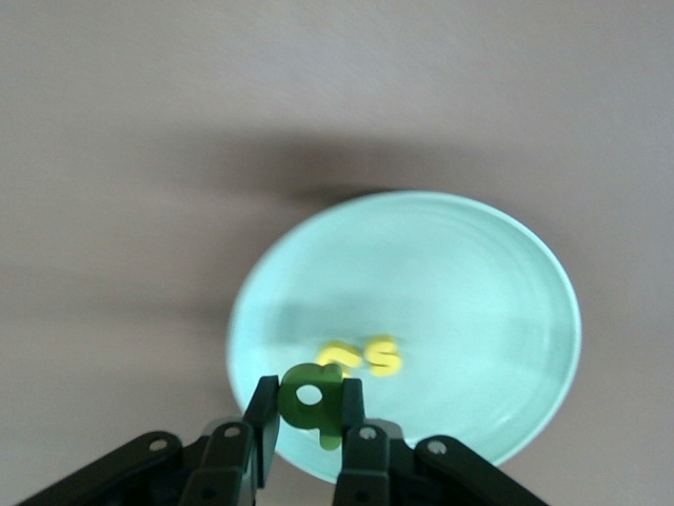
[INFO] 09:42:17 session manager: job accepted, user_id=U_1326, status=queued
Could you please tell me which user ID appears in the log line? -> U_1326
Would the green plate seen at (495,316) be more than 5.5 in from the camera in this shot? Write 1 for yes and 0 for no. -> 1
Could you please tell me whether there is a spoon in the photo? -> No, there is no spoon in the photo.
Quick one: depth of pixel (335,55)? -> 7.9 in
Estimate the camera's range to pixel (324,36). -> 7.8 in
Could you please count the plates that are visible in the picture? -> There is one plate visible.
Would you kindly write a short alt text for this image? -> A black robotic gripper holds a green piece over a pale turquoise plate with yellow pieces on it.
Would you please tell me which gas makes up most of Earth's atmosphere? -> Nitrogen makes up most of Earth's atmosphere.
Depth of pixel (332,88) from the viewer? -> 8.1 in
